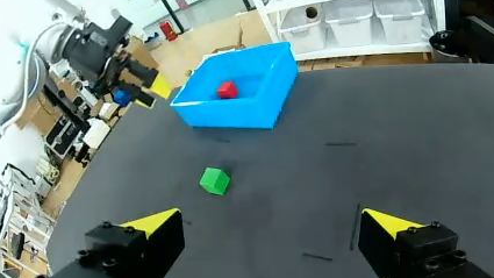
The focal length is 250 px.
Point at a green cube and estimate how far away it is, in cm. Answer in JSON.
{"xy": [214, 180], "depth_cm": 34.8}
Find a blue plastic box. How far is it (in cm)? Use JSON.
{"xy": [253, 107], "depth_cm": 38.3}
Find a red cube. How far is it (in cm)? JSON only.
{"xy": [227, 91], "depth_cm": 50.0}
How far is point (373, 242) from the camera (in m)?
0.09
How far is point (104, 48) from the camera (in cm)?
28.0
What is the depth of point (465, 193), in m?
0.22
